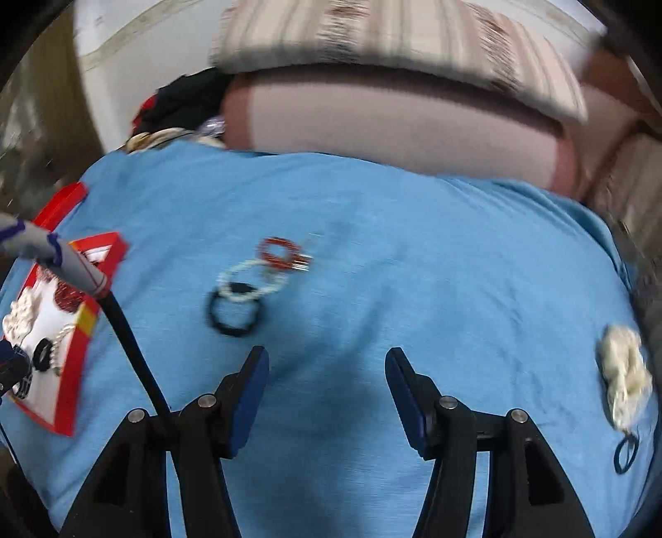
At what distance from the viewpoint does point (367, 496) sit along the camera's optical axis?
12.6cm

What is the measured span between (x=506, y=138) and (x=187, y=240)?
0.542 meters

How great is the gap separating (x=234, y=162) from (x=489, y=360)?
1.591 ft

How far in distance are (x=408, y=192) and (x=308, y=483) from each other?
13.86 inches

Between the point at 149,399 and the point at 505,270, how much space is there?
1.235ft

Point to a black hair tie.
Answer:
(234,312)

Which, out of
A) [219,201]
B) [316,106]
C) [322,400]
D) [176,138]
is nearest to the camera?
[322,400]

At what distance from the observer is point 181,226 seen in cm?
28.9

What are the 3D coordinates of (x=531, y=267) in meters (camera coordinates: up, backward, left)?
(0.022, -0.237, -0.252)

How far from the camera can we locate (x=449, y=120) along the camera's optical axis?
33.3cm

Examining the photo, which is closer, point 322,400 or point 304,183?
point 322,400

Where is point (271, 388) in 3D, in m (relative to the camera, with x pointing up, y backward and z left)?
(-0.075, -0.172, 0.040)

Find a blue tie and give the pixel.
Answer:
[627, 451]

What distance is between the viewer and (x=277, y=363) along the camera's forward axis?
184 millimetres

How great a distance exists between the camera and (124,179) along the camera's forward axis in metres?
0.387

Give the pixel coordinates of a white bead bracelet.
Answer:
[252, 281]

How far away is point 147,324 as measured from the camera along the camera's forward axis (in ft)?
0.662

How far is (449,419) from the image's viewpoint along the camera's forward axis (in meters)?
0.066

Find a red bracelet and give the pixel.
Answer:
(281,252)

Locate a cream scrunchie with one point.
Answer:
(624, 378)

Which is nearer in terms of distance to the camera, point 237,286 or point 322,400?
point 322,400

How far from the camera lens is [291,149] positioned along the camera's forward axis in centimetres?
43.4
